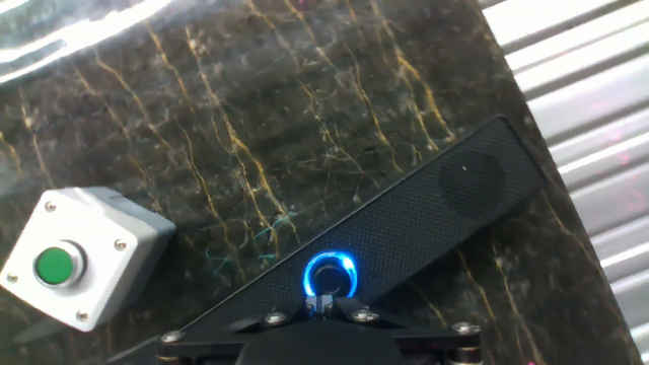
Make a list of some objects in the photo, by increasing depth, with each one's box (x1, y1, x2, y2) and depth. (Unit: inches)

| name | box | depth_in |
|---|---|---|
| white push button box | [0, 188, 175, 332] | 11.1 |
| black soundbar speaker | [184, 117, 546, 341] | 11.7 |

